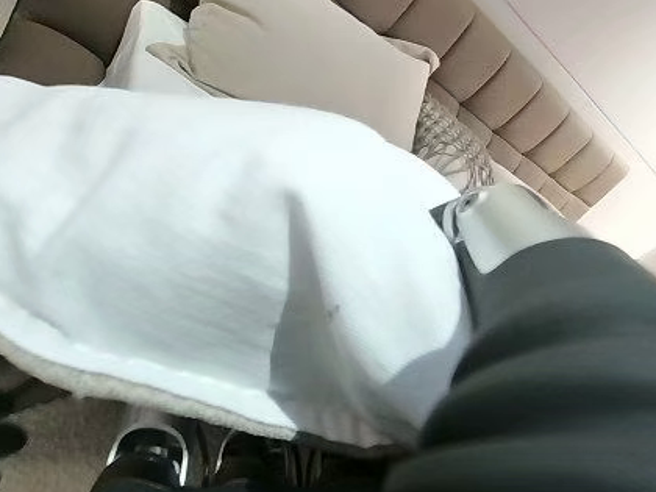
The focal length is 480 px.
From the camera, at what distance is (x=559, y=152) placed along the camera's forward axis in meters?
1.754

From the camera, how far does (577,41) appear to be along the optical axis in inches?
62.09

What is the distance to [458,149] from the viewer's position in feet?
4.100

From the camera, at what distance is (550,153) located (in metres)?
1.746

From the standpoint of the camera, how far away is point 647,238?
2377 mm

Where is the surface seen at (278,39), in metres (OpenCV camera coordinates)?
(-0.097, -0.409, 0.928)

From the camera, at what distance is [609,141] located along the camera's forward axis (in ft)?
6.112

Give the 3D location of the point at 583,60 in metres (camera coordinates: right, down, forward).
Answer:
(0.837, -0.618, 1.632)

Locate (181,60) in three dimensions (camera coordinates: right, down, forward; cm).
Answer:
(-26.7, -34.3, 85.5)

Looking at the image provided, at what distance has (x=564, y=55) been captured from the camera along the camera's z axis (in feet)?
5.294

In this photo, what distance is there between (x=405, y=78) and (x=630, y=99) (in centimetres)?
105.0

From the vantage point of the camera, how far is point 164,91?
2.522ft

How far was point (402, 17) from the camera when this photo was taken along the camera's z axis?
1.251 metres

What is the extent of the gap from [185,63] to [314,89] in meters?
0.264

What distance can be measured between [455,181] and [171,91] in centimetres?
71.4

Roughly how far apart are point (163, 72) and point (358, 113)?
0.432 metres
